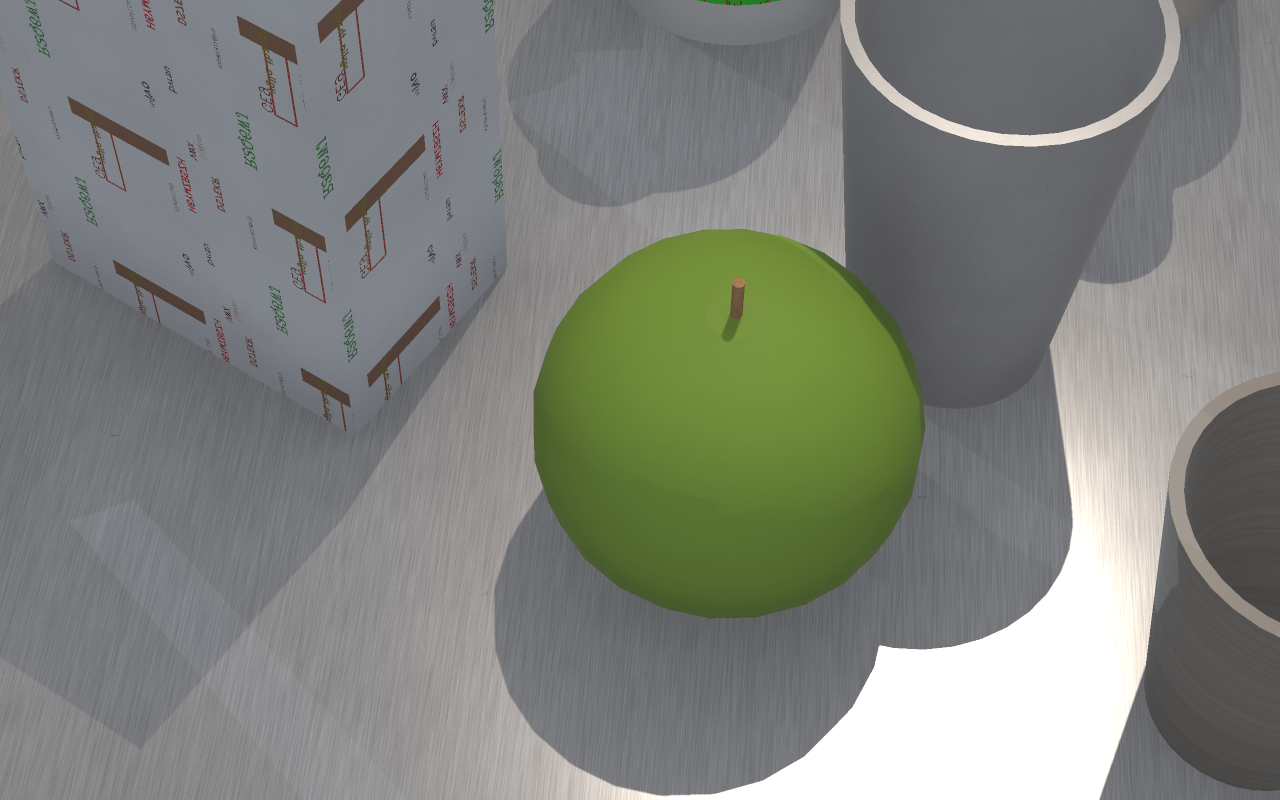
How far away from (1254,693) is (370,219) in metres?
0.207

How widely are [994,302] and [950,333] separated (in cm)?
1.6

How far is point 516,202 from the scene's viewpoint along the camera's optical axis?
581mm

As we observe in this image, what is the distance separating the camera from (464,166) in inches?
20.48

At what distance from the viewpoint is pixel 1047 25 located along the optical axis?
511 millimetres

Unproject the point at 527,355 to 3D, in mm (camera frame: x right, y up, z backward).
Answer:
(-27, 11, -554)

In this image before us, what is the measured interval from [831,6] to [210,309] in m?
0.194

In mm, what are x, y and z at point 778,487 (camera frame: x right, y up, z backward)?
(28, -17, -456)

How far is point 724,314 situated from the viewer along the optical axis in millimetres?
464

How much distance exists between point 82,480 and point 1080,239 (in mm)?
233

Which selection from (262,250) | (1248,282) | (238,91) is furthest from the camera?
(1248,282)

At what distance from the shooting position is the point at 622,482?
0.462 metres

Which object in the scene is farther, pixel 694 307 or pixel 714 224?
pixel 714 224

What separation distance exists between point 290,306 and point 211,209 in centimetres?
2.8

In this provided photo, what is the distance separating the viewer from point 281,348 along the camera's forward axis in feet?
1.731

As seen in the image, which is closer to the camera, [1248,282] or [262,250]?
[262,250]

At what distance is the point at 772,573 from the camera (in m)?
0.467

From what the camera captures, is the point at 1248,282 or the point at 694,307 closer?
the point at 694,307

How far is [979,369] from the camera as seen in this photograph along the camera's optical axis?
0.531m

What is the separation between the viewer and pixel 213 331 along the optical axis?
1.779 feet

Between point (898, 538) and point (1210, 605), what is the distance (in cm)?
10.3

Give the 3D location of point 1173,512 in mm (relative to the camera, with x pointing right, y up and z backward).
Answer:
(102, -22, -440)

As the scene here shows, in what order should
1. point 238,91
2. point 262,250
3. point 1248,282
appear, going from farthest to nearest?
1. point 1248,282
2. point 262,250
3. point 238,91
